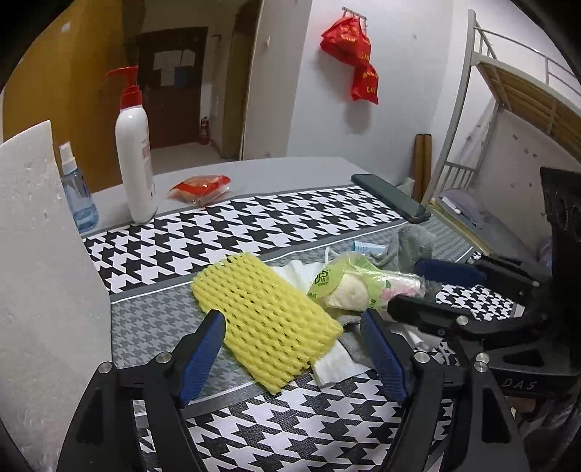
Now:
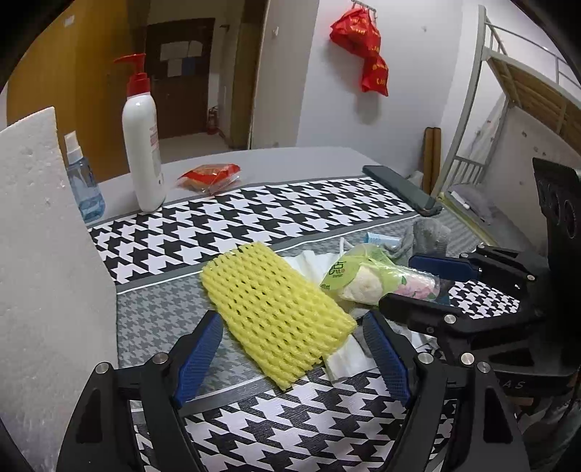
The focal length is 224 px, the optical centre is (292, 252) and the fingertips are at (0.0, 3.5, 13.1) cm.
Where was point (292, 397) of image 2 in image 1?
[281, 402]
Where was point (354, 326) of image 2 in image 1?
[340, 332]
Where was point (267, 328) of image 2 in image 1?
[256, 335]
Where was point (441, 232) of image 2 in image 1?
[425, 239]
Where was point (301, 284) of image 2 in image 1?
[289, 292]
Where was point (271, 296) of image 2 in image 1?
[259, 304]
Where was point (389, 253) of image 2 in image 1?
[375, 261]
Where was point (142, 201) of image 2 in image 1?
[135, 212]
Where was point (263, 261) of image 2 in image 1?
[251, 271]
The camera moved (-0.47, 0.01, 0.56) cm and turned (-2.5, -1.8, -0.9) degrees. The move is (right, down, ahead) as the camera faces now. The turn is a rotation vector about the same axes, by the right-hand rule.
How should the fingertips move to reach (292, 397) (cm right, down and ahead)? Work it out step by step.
Match in image 1: (281, 402)
Lens distortion: too large to triangulate
Estimated depth ≈ 12.1 cm
Right of the camera ≈ 0.0 cm
Down from the camera ≈ 9.2 cm
From the fingertips = (right, down, depth) − fingertips = (0.0, 9.2, 12.1) − (0.0, 3.5, 13.1) = (0.0, 5.7, -1.0) cm
If I closed now, would that point be between the fingertips? no
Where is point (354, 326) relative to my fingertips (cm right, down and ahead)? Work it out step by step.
Match in image 1: (340, 332)
Lens distortion: small
With the camera's turn undone = (340, 332) rotated by (2.5, 1.8, 0.9) degrees = (345, 322)
Parallax in x = 345 − 354 = -9 px, too small to triangulate
Estimated depth ≈ 14.2 cm
Right of the camera ≈ 4.2 cm
Down from the camera ≈ 5.0 cm
From the fingertips = (right, down, depth) − fingertips = (4.2, 5.0, 14.2) − (0.0, 3.5, 13.1) = (4.2, 1.5, 1.1) cm
If I closed now, would that point be between the fingertips? maybe
